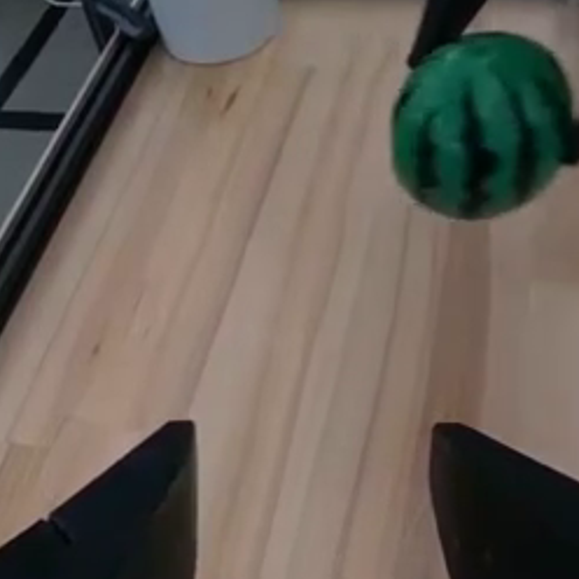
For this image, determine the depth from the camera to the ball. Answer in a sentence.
The camera is 22.4 cm from the ball.

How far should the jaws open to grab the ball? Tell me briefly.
5.4 cm

